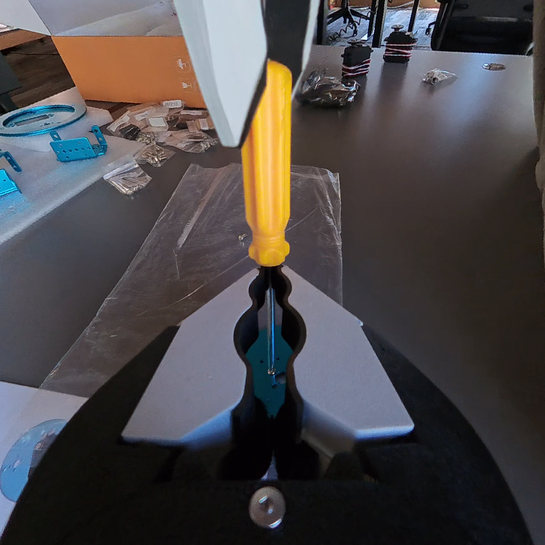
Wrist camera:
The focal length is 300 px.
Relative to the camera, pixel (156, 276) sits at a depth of 24.4 cm.
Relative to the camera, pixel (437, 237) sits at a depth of 25.6 cm.
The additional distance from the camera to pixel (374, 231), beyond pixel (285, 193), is 15.2 cm.
